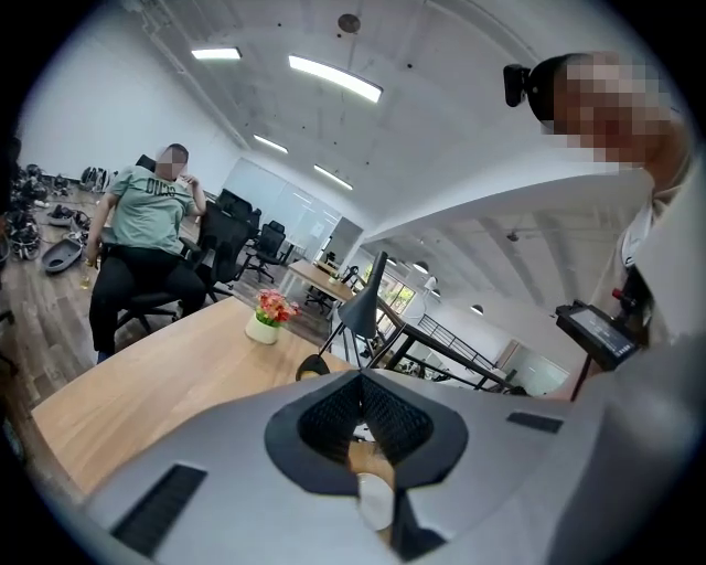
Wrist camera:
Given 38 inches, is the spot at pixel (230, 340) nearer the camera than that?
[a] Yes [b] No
a
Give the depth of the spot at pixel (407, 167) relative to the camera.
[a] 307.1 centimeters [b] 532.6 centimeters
a
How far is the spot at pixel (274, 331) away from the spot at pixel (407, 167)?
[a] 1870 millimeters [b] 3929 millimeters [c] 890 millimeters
b
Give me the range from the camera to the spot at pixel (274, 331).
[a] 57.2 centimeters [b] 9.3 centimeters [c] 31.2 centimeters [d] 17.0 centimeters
a
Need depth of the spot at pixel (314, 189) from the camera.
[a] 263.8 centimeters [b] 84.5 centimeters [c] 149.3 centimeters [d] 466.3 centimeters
d
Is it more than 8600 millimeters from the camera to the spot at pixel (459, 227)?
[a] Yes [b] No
b
